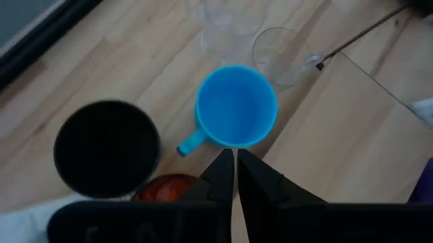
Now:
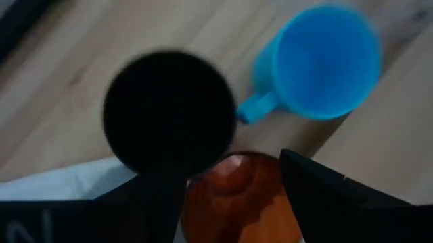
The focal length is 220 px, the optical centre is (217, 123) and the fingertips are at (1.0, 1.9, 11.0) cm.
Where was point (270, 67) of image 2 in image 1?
[195, 112]
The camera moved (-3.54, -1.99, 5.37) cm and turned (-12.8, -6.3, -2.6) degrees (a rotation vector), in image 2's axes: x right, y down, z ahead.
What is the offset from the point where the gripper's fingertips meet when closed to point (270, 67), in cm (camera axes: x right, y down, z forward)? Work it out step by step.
Same point in image 1: (195, 112)
Lens distortion: small
Without the rotation = (195, 112) rotated by (12.8, 6.3, 2.6) degrees = (221, 61)
Parallax in x = 221 - 270 = -49 px
Pixels from centre = 221 - 217 = 4 px
Depth = (focal length * move right - pixels from centre * move ahead) / parallax = (220 * (-3.54) - 4 * 5.37) / (-49) = (-778.8 - 21.48) / (-49) = -800.28 / (-49) = 16.3 cm
Right of the camera = (x - centre x) * depth / focal length = (270 - 217) * 16.3 / 220 = 3.9 cm
Down from the camera = (y - centre y) * depth / focal length = (67 - 123) * 16.3 / 220 = -4.1 cm
From the fingertips = (right, down, depth) - fingertips = (3.9, -4.1, 16.3) - (1.0, 1.9, 11.0) = (2.9, -6.0, 5.3) cm
Between the fingers? no
